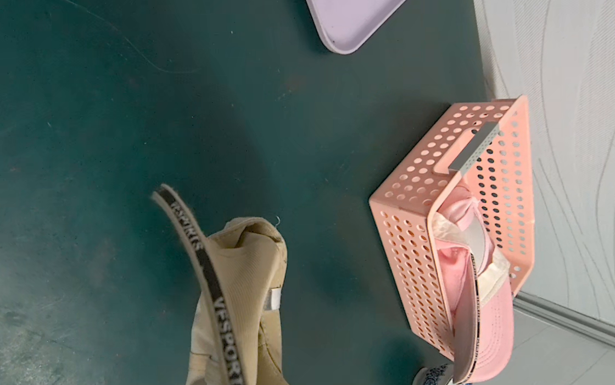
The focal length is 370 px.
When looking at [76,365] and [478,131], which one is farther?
[478,131]

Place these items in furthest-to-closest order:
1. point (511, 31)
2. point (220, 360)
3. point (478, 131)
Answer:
point (511, 31) → point (478, 131) → point (220, 360)

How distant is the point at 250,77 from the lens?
0.315m

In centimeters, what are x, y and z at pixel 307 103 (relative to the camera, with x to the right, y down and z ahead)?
(-0.3, -7.9, 36.5)

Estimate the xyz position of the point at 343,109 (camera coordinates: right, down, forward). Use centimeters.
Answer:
(3.3, -8.0, 40.2)

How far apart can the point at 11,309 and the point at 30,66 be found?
152 mm

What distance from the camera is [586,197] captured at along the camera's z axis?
2.175 feet

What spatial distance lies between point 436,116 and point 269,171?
273 mm

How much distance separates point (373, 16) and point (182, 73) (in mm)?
215

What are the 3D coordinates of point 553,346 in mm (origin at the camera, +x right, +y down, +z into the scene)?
(487, 297, 847)

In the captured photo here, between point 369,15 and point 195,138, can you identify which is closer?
point 195,138

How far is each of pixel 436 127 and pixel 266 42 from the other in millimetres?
276

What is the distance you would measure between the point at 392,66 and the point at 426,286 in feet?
0.815

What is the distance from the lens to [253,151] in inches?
13.07

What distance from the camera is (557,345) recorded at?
0.844 meters

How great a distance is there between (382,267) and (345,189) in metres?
0.141

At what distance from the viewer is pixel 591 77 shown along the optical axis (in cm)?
54.2

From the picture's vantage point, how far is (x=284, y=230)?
37.9 centimetres

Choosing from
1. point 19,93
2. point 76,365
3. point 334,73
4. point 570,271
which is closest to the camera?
point 19,93

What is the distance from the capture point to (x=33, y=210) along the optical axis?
216mm

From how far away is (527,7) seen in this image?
1.723 ft

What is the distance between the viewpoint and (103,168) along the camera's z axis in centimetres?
24.3

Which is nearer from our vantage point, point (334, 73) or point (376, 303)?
point (334, 73)
